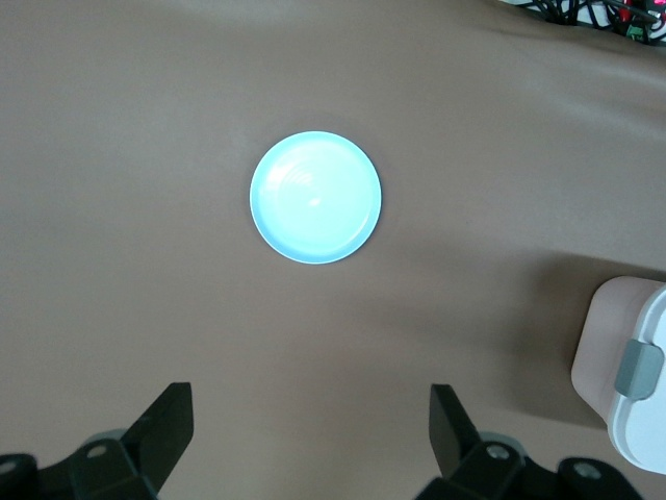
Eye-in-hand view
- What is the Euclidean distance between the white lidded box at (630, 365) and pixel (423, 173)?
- 0.345 meters
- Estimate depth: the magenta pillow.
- Not in this picture
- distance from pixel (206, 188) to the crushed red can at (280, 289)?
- Not in view
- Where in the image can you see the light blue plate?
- (314, 197)
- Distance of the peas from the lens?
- Not found
